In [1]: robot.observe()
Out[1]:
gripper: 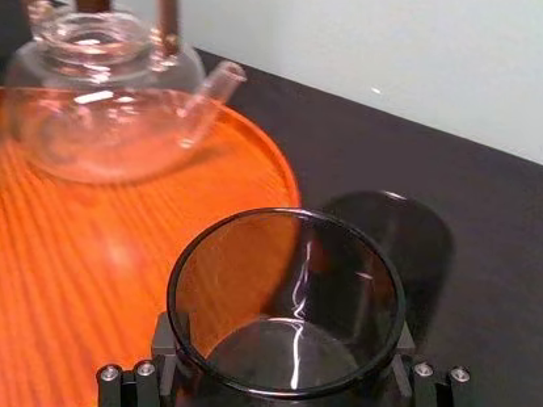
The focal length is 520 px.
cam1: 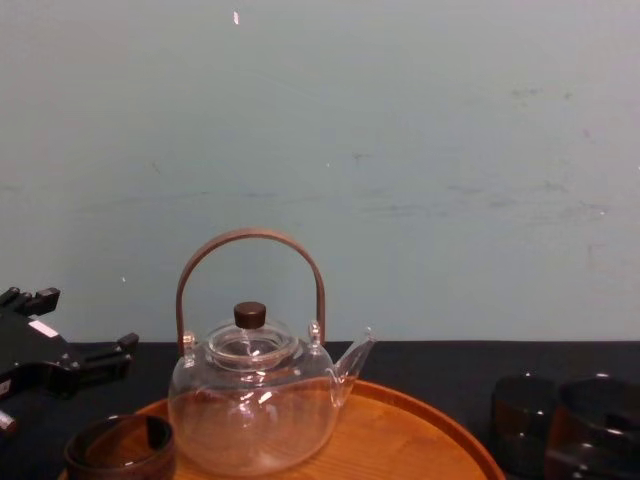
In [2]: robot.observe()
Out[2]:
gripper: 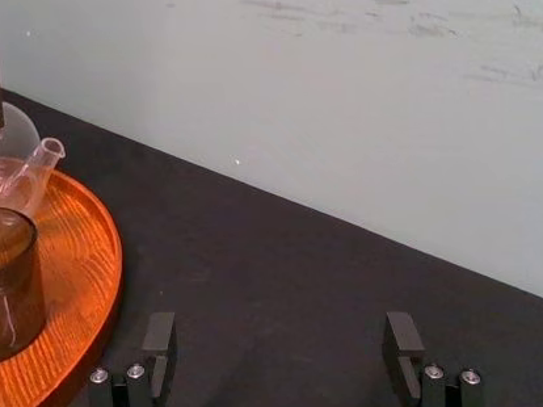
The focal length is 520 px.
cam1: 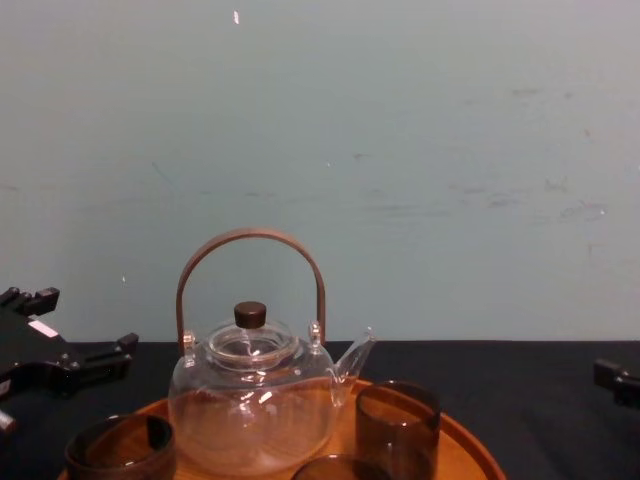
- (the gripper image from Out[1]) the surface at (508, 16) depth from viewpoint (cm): 38.7
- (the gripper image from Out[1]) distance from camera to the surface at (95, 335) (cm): 25.6
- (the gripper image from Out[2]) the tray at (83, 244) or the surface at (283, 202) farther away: surface at (283, 202)
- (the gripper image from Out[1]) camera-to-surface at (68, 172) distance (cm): 33.8
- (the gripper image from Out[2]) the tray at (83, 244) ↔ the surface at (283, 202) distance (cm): 17.3
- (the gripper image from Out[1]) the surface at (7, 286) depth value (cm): 27.8
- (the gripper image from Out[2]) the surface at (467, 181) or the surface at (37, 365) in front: surface at (37, 365)
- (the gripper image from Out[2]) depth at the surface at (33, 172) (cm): 32.2
